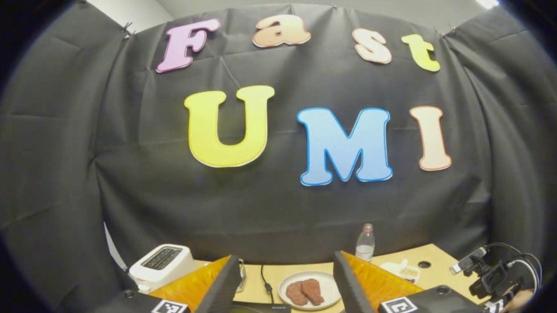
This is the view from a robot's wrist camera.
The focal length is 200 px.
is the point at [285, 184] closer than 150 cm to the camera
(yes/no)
Yes.
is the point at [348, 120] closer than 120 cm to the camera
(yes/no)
Yes.
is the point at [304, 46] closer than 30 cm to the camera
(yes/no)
No.
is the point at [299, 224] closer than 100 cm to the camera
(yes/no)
Yes.
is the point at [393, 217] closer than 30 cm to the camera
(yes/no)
No.
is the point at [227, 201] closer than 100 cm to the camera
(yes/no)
Yes.
